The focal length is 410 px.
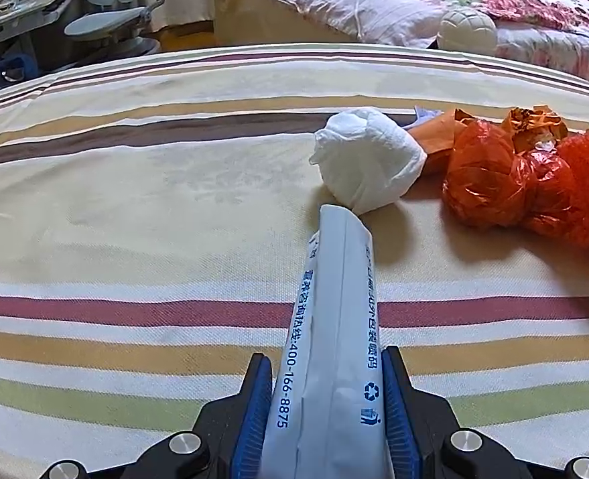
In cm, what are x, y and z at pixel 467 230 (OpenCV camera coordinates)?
(8.0, -0.5, 17.9)

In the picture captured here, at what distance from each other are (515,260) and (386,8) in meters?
0.582

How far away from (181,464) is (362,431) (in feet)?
0.152

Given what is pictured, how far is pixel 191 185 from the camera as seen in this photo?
21.1 centimetres

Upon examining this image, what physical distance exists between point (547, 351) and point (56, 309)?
0.201 metres

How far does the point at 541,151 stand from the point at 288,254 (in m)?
0.130

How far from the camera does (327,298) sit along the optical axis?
4.40 inches

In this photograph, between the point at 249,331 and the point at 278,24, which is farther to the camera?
the point at 278,24

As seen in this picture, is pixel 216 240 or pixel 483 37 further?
pixel 483 37

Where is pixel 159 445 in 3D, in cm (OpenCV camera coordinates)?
(-2.9, 4.2, 7.5)

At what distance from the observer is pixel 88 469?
10.6 cm

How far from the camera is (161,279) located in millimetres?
165

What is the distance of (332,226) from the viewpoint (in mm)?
122

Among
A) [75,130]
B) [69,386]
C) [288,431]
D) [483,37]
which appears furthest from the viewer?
[483,37]

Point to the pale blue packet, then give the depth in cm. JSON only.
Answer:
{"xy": [328, 349], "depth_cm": 10.5}

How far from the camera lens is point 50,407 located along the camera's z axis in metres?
0.121

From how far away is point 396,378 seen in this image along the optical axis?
0.099m

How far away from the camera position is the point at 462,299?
0.499ft
